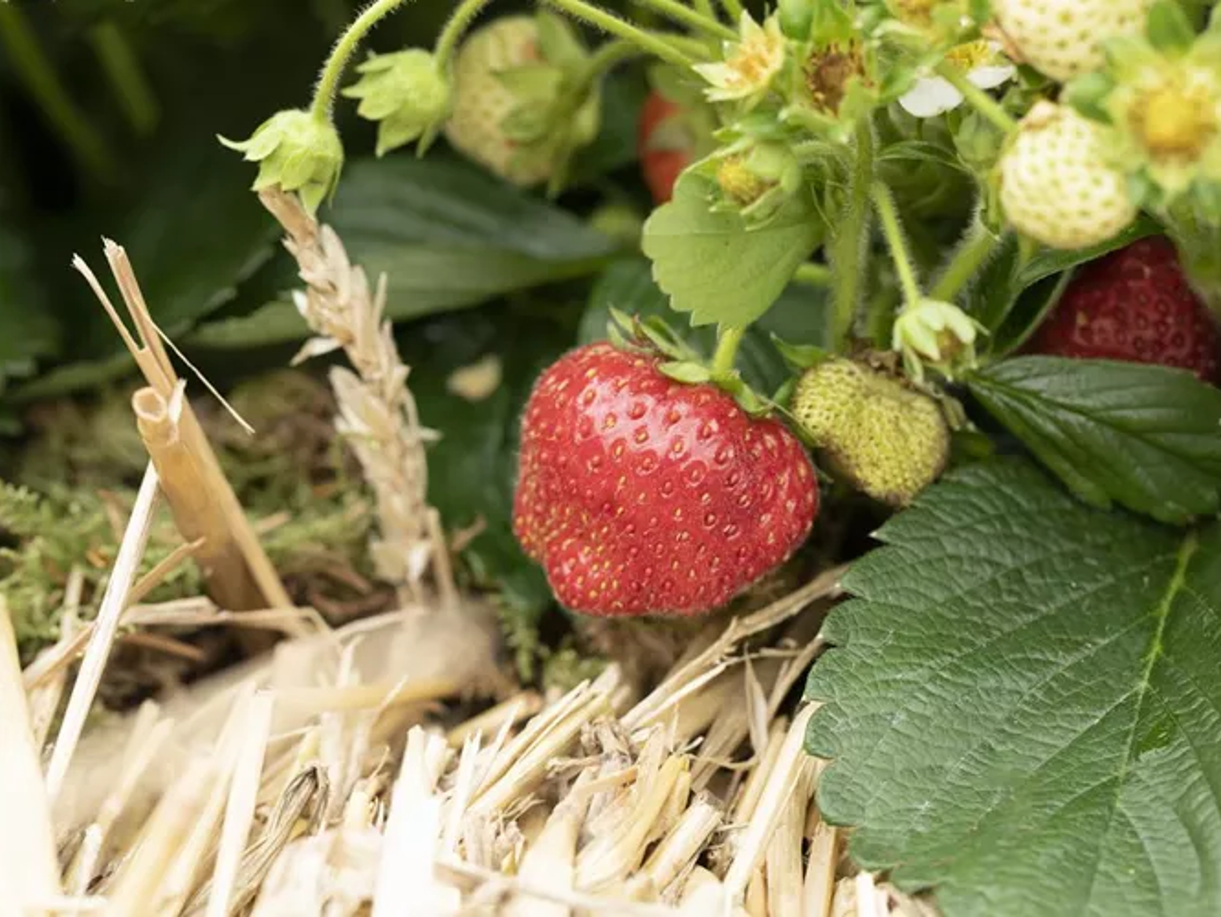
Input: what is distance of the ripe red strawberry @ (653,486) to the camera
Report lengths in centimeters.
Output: It's about 28 cm away.
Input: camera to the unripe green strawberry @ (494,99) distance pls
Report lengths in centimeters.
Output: 34 cm, roughly.
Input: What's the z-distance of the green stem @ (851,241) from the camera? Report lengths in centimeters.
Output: It's roughly 28 cm from the lens.
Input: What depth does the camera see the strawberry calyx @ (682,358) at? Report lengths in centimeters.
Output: The camera is 29 cm from the strawberry calyx @ (682,358).
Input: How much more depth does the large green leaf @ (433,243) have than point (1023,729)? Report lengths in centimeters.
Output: Looks like 8 cm.
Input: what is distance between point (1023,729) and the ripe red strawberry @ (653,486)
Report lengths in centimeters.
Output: roughly 5 cm
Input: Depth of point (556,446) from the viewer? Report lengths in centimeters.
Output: Its depth is about 29 cm.
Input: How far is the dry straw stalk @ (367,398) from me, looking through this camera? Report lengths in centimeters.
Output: About 31 cm.
